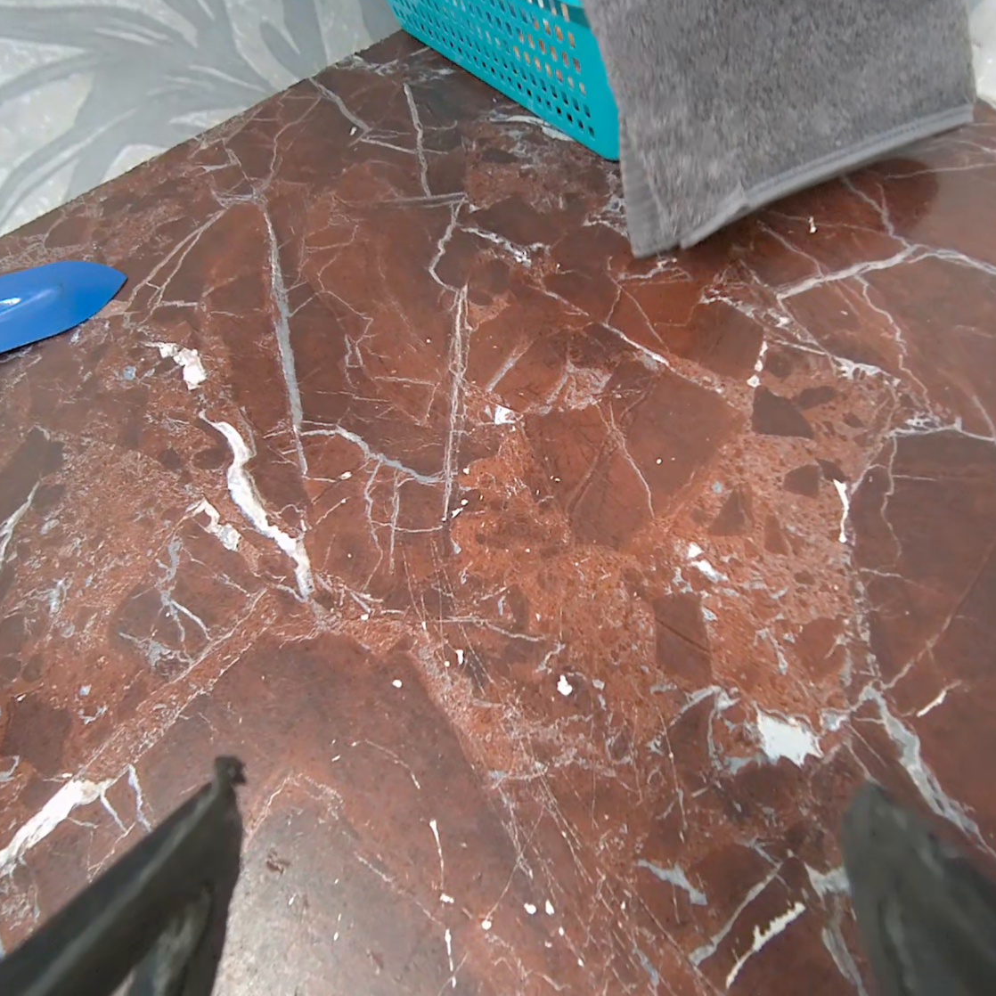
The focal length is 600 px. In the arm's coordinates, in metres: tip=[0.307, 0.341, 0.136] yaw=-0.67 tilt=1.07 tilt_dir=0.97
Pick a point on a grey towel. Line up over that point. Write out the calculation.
Grey towel: at (784, 47)
Where the gripper would land: (577, 860)
Error right in the picture ~ 0.126 m
Error up in the picture ~ 0.316 m
Picture right, in the arm's axes = (cos(yaw), sin(yaw)) = (cos(-0.67), sin(-0.67)) = (0.784, -0.621)
Picture up, in the arm's axes = (-sin(yaw), cos(yaw)) = (0.621, 0.784)
Move = error right * picture right + error up * picture up = 0.126 * (0.784, -0.621) + 0.316 * (0.621, 0.784) = (0.295, 0.169) m
Goal = tip + move = (0.307, 0.341) + (0.295, 0.169) = (0.602, 0.510) m
Distance to move = sqrt(0.295**2 + 0.169**2) = 0.340 m
Lined up to begin with (within 0.02 m)? 0.340 >= 0.02, so no
